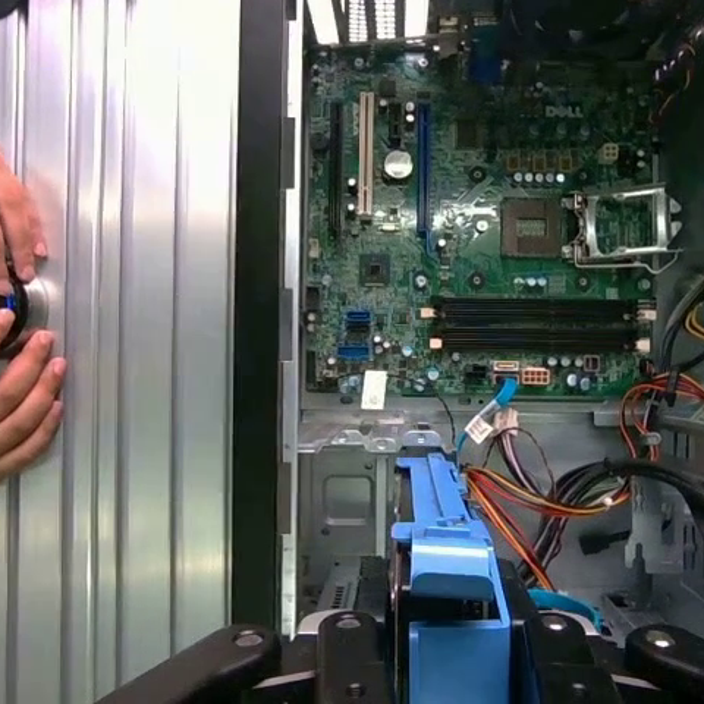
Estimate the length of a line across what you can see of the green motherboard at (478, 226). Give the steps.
True span ≈ 22.2 cm
Edge pixels: (474, 393), (483, 80)
Apparent span = √((483 − 474)² + (393 − 80)²) = 313 px
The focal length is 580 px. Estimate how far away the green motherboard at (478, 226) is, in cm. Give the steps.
Distance from the camera = focal length × true span / apparent span = 580 × 22.2 / 313 = 41.1 cm
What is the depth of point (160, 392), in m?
0.423
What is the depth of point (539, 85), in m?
0.405
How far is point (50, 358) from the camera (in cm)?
41.8
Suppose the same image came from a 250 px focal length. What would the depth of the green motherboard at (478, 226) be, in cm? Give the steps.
Distance from the camera = focal length × true span / apparent span = 250 × 22.2 / 313 = 17.7 cm
